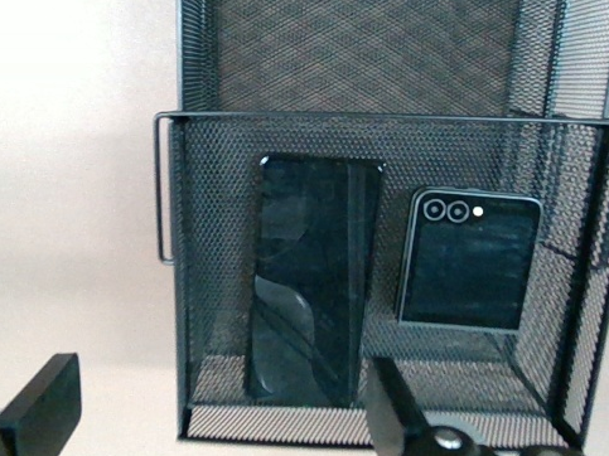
Question: If the image were spun half a turn in its own plane, would the long slim black phone at (313,276) lie to the right or left of the small squarish black phone at (470,260)?
Answer: right

Question: If the small squarish black phone at (470,260) tows the long slim black phone at (313,276) behind it, which way is the pair heading in the image, right or left?
Answer: right

